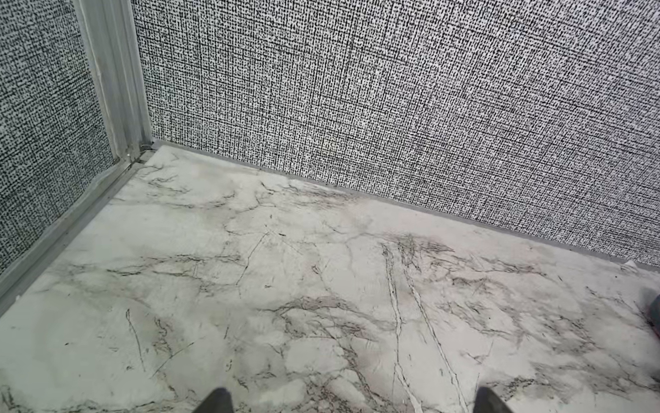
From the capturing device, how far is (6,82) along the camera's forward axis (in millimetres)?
339

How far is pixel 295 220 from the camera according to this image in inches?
17.24

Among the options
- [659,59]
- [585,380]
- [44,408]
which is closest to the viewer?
[44,408]

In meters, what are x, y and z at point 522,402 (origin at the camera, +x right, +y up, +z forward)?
(0.193, -0.184, 0.320)

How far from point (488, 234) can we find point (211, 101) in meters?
0.450

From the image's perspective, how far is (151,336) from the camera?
0.302 metres

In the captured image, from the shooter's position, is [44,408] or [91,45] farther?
[91,45]

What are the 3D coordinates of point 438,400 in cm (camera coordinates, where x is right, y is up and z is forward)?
(10.3, -17.2, 30.7)

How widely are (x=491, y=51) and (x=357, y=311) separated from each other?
1.108ft

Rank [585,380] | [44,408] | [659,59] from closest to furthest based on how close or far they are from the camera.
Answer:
[44,408]
[585,380]
[659,59]

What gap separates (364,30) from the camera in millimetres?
413

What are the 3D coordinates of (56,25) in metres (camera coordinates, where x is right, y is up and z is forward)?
(-0.291, 0.180, 0.380)

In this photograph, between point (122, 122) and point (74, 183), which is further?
point (122, 122)

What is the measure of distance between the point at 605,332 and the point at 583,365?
3.01 inches

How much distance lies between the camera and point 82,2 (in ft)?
1.303

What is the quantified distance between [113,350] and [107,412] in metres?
0.047

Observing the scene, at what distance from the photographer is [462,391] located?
317mm

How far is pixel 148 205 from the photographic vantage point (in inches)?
16.08

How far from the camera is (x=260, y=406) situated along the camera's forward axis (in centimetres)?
27.8

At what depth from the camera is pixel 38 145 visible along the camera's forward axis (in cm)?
38.7

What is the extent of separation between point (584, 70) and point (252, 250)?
0.458 meters

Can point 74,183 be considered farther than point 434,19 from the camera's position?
Yes

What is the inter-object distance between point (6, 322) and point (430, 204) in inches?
20.15
